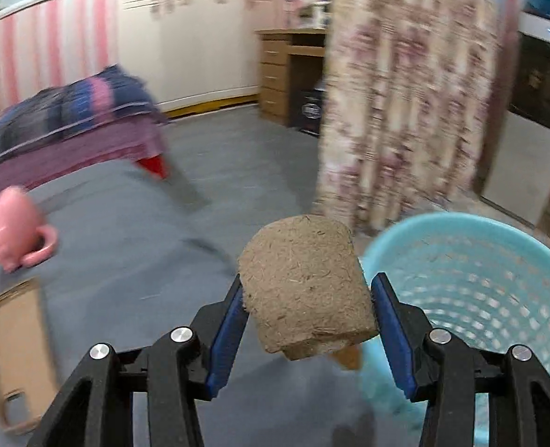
**Question:** So how far away from us is point (524, 311) in this picture? Give it in centimeters. Leave out the unit.
**Answer:** 23.4

**Question:** please estimate depth for point (331, 56)
Give it in centimeters. Leave out the unit.
**Answer:** 65.7

**Question:** Depth estimate for point (198, 353), please. Give it in centimeters. Leave out the unit.
**Answer:** 7.5

